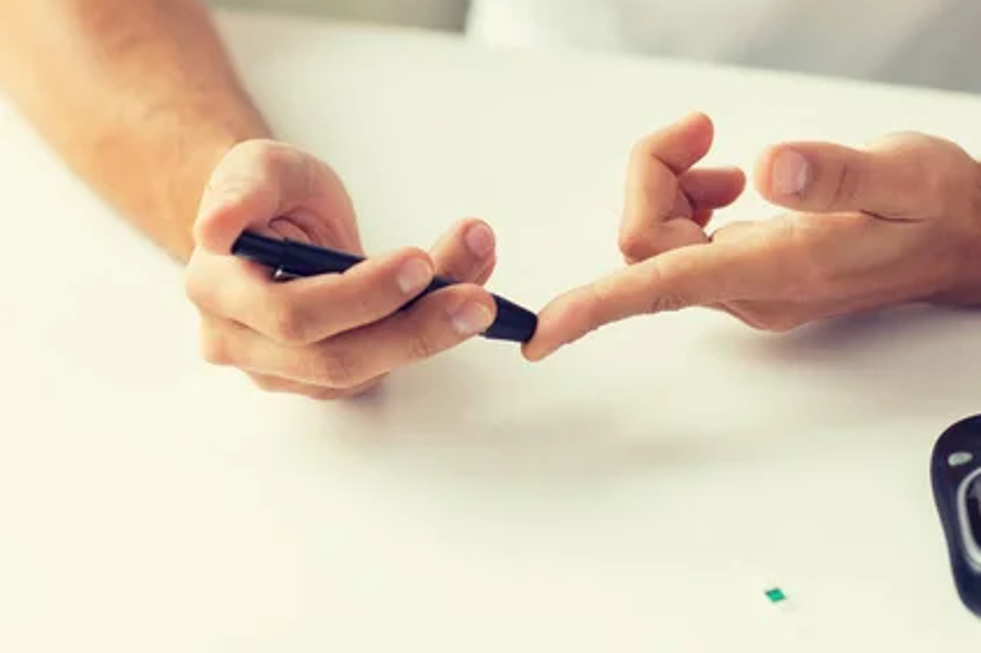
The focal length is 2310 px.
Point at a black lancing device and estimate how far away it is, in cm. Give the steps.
Pixel: (340, 261)
Opposite edges: (238, 240), (535, 326)
Span in the image = sqrt((535 - 238)^2 + (326 - 240)^2) = 309 px
Physical span: about 10.7 cm
Depth = focal length * physical span / span in the image = 2310 * 10.7 / 309 = 80.0 cm
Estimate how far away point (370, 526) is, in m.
0.766
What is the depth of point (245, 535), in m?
0.764
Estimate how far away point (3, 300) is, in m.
0.871
